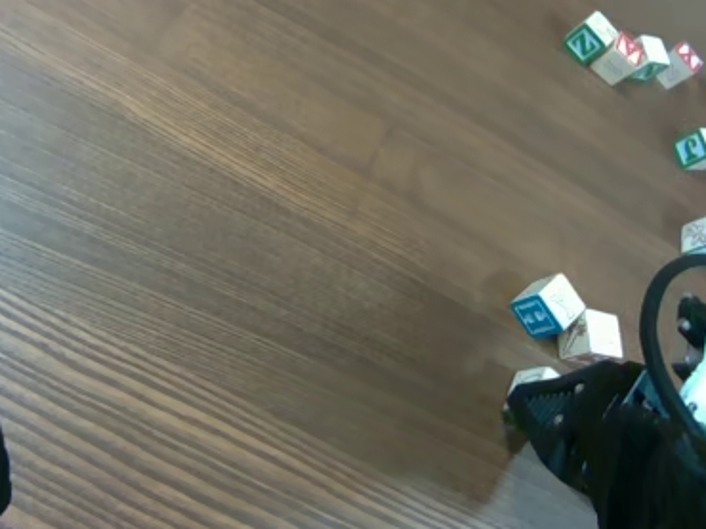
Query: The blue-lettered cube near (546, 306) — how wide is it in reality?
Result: The blue-lettered cube near (546, 306) has a width of 4.0 cm.
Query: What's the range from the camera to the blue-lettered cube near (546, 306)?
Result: The depth of the blue-lettered cube near (546, 306) is 40.4 cm.
